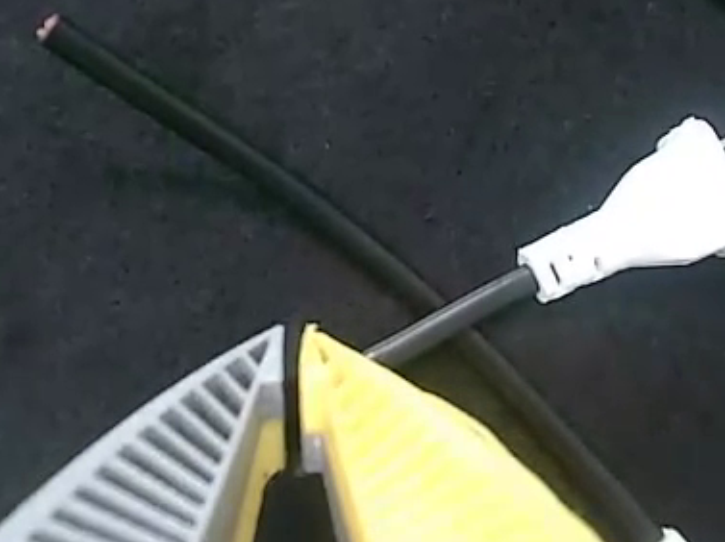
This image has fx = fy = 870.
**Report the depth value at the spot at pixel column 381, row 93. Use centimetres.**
14.9 cm.

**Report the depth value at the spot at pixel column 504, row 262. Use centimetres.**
14.9 cm.

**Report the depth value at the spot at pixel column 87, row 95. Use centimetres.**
14.1 cm.

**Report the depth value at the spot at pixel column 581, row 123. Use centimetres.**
15.4 cm.

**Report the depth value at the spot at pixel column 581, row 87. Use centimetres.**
15.5 cm.

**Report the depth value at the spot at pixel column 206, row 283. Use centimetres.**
14.1 cm.

